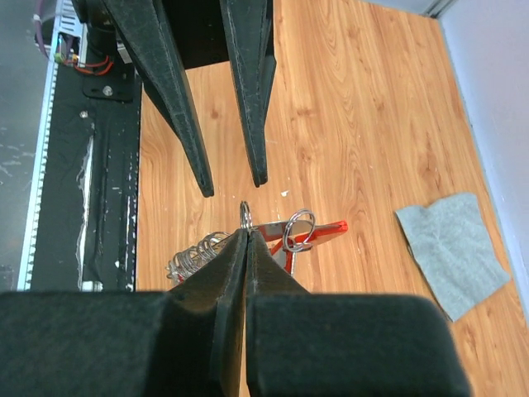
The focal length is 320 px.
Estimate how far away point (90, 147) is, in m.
0.451
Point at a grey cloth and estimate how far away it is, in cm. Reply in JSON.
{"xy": [449, 240], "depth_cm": 58.6}
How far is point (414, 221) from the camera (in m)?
0.582
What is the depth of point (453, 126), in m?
0.716
